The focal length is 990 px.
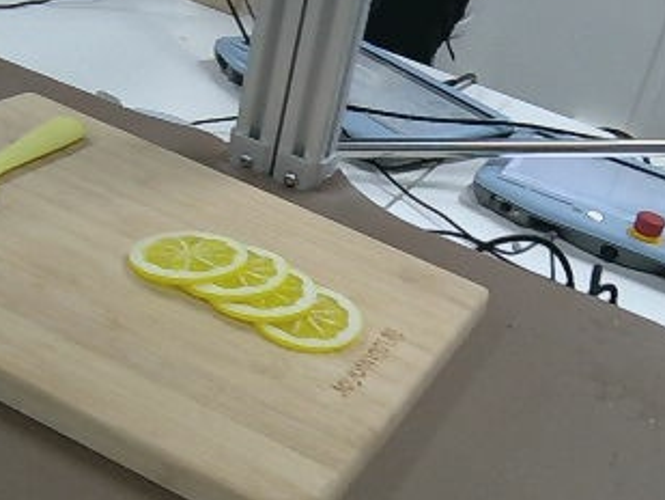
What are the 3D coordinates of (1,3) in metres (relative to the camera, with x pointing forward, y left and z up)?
(1.174, 0.373, 0.278)

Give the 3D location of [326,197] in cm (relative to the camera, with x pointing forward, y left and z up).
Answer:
(64.7, 0.4, 3.4)

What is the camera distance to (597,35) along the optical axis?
243.8 centimetres

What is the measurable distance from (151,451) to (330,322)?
12.8 cm

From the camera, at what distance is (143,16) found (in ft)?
4.11

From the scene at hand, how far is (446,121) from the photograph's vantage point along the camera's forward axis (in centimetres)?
106.2

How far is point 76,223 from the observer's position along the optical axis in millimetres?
533

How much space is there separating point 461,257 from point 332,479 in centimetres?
26.4

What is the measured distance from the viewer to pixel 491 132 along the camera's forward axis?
107.9cm

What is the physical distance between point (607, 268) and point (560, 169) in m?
0.16

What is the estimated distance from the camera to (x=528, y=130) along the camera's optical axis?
1.11m

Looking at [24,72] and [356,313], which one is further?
[24,72]

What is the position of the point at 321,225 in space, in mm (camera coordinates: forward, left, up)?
(593, 6, 14)

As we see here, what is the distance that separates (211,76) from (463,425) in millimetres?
728

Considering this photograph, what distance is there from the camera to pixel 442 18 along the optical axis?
5.284 ft

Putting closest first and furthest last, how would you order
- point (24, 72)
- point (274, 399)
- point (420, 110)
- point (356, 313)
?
point (274, 399)
point (356, 313)
point (24, 72)
point (420, 110)

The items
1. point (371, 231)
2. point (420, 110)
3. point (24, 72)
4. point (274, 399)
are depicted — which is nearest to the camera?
point (274, 399)

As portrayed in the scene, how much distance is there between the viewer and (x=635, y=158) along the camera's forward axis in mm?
1029

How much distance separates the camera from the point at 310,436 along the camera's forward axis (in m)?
0.42

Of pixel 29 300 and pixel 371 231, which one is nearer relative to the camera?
pixel 29 300

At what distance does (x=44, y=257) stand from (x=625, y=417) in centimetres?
30.7

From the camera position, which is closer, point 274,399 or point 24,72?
point 274,399

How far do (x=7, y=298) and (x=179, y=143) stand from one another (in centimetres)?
24.0
